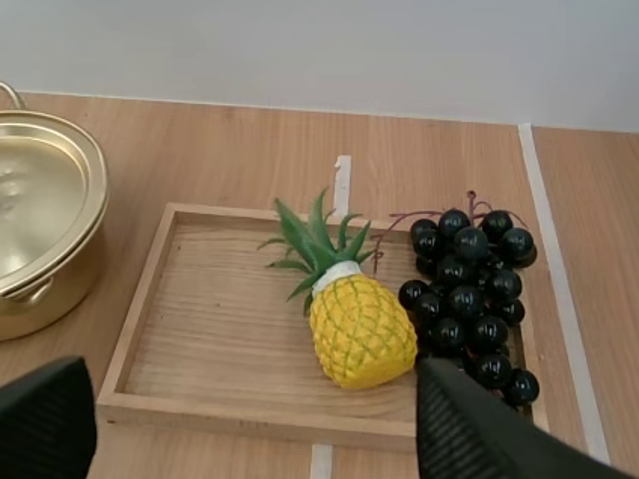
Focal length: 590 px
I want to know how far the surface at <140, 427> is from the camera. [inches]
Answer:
14.0
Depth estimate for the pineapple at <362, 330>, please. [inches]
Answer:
12.9
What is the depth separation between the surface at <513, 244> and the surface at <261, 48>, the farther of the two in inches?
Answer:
4.8
